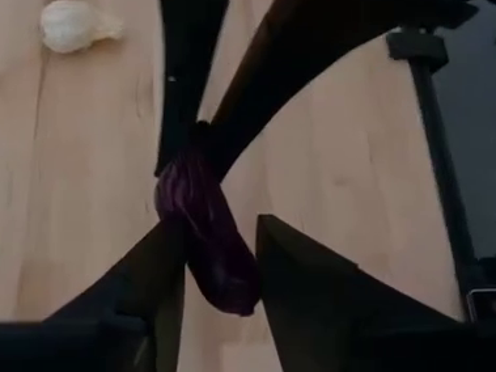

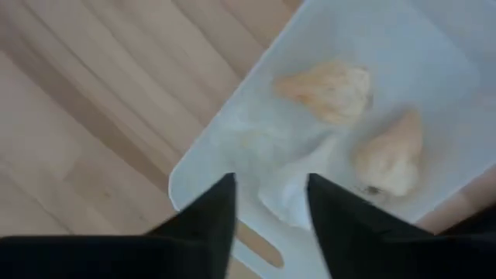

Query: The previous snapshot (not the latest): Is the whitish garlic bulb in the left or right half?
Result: left
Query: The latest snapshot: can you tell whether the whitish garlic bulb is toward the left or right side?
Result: right
